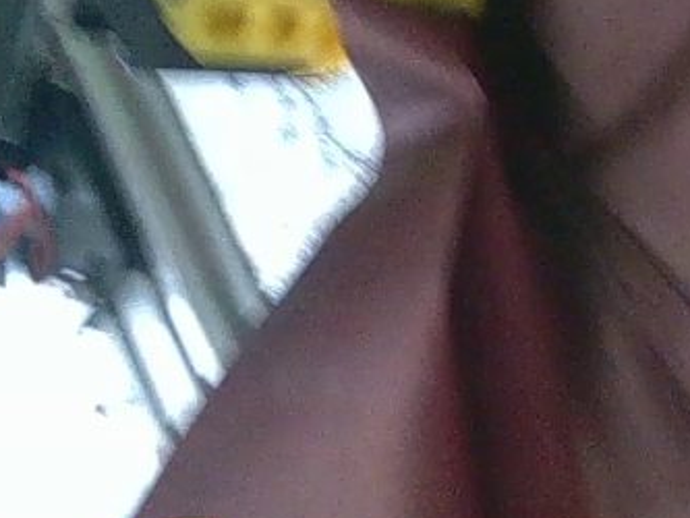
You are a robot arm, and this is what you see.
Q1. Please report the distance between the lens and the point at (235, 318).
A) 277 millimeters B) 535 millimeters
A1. A

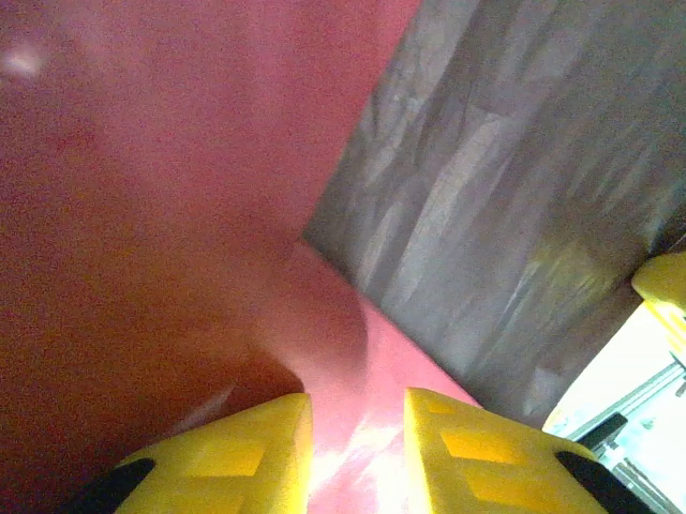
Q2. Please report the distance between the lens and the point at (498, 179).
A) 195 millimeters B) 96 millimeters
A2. B

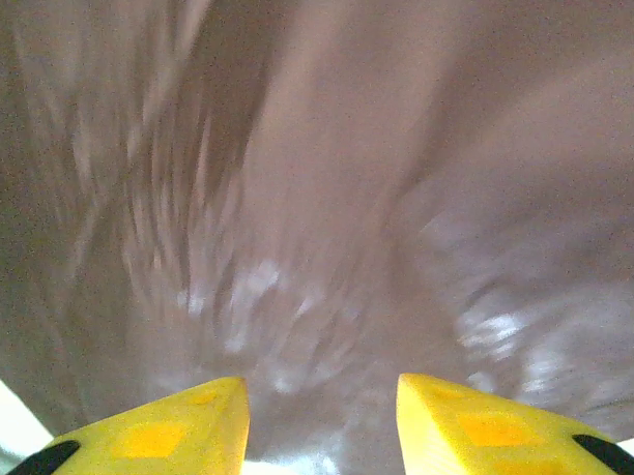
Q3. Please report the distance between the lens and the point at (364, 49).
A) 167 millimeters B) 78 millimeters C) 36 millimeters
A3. A

